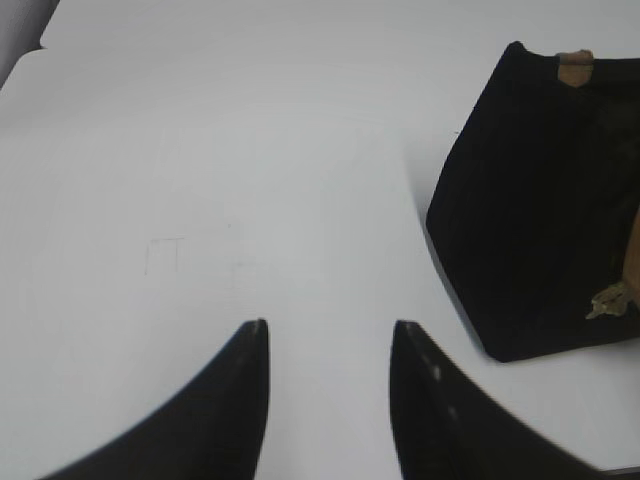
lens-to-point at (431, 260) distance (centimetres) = 46.8
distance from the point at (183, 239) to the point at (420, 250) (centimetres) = 23.3
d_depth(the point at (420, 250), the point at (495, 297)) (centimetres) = 9.3
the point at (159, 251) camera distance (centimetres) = 47.5
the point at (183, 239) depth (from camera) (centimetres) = 48.6
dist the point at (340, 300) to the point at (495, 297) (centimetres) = 13.1
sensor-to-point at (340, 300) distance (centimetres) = 43.8
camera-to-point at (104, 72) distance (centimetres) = 69.7
